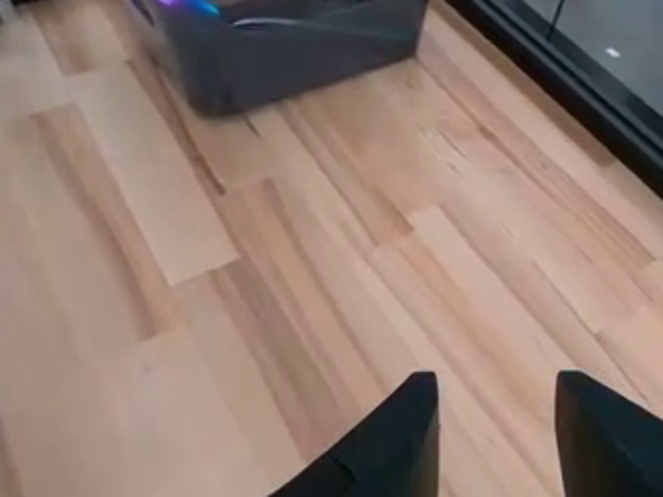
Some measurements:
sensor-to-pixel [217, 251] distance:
39 cm
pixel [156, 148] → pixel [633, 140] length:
31 cm
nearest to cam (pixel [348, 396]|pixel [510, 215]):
pixel [348, 396]
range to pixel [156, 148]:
45 cm
